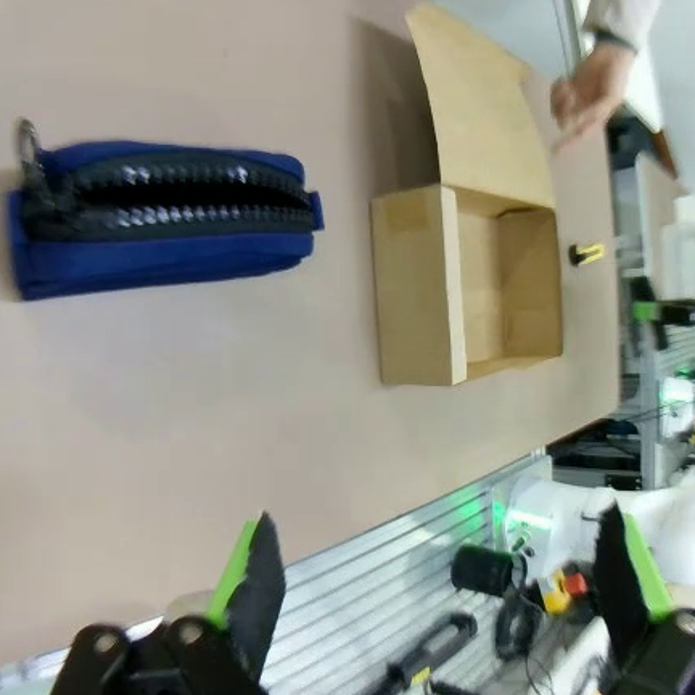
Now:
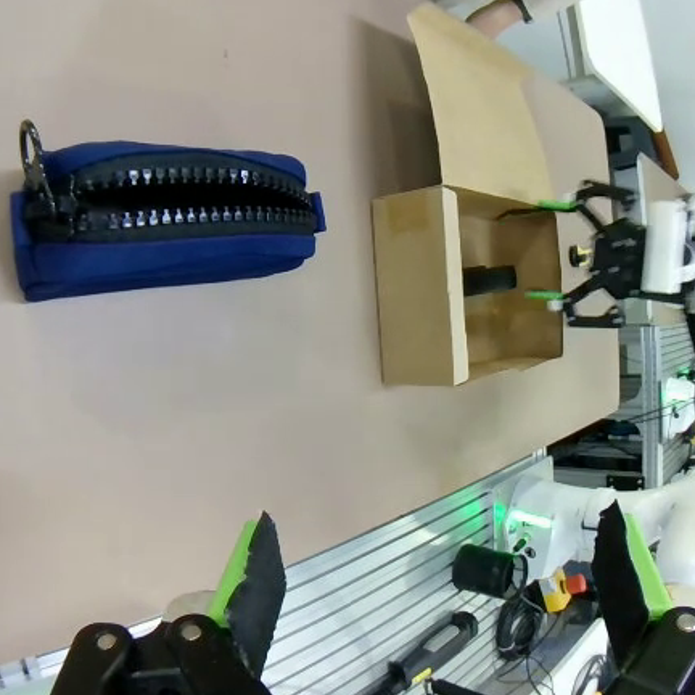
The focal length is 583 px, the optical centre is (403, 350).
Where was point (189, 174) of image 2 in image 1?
[187, 173]
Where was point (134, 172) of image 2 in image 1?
[132, 172]
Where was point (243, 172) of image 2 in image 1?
[242, 172]
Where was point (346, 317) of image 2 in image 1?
[345, 317]
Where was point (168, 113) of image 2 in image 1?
[166, 112]
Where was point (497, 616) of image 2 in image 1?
[496, 616]
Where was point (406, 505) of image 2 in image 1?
[404, 505]
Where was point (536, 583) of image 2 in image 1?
[535, 582]
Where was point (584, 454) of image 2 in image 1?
[583, 453]
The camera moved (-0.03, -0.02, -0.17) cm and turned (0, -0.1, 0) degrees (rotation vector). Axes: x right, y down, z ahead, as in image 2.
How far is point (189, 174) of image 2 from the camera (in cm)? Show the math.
Match in image 1: (187, 173)
Lens distortion: too large to triangulate
Depth ≈ 29.8 cm
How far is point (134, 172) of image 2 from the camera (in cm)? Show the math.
Match in image 1: (132, 172)
Lens distortion: too large to triangulate
Depth ≈ 27.4 cm
